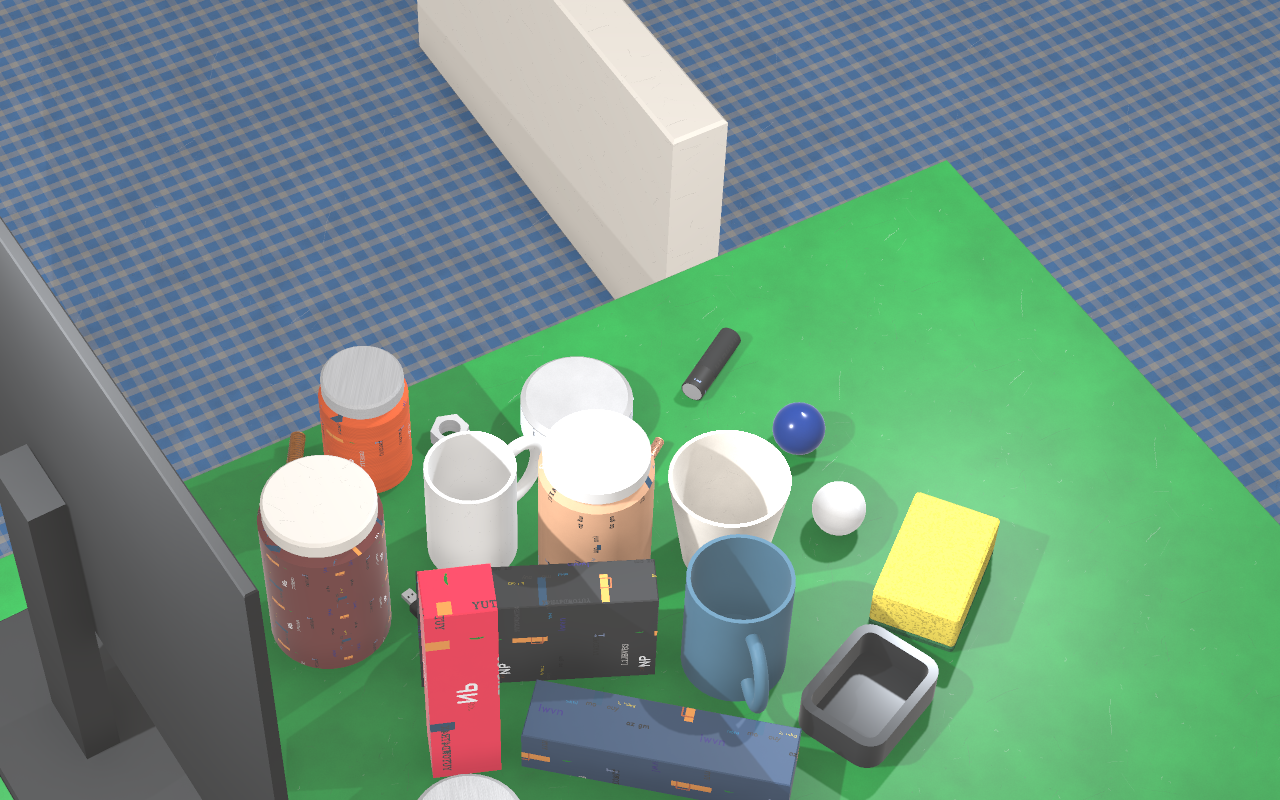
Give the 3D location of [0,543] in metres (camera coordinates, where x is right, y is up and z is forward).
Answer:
(-0.747, -0.168, 3.096)

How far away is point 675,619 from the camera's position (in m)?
1.91

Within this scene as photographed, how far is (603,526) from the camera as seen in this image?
71.77 inches

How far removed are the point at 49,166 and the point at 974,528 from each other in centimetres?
191.4

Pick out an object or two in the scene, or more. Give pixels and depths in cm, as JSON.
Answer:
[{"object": "sponge", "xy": [934, 571], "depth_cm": 189.0}, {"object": "jar", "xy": [324, 561], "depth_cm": 177.1}]

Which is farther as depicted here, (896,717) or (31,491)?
(896,717)

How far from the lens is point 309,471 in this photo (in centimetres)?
179.7

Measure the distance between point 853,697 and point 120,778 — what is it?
0.51 metres

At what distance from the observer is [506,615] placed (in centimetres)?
180.4

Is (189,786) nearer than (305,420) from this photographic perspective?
Yes

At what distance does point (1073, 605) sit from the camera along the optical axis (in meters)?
1.93

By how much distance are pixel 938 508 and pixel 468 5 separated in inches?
65.39

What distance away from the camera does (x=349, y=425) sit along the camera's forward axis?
1903mm

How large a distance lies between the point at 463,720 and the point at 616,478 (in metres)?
0.19

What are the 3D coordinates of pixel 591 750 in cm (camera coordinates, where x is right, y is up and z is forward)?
(-3.3, -23.7, 179.0)

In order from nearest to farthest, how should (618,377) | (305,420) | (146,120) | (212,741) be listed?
(212,741) → (618,377) → (305,420) → (146,120)

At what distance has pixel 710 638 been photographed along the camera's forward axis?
181.4 cm

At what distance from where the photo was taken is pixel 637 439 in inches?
72.00
